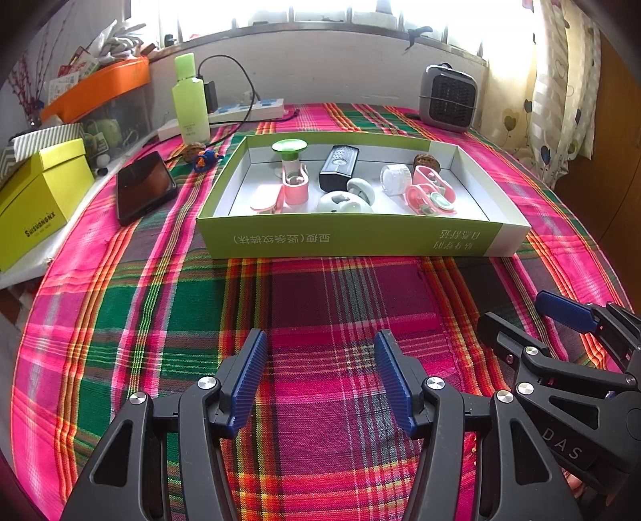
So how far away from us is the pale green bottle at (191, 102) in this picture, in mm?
258 millimeters
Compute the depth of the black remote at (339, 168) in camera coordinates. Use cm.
19.5 centimeters
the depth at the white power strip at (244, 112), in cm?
35.9 centimeters
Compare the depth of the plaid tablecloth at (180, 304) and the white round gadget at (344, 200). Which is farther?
the white round gadget
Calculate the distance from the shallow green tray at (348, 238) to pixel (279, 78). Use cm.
56.8 centimeters
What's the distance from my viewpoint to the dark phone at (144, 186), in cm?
22.1 centimeters
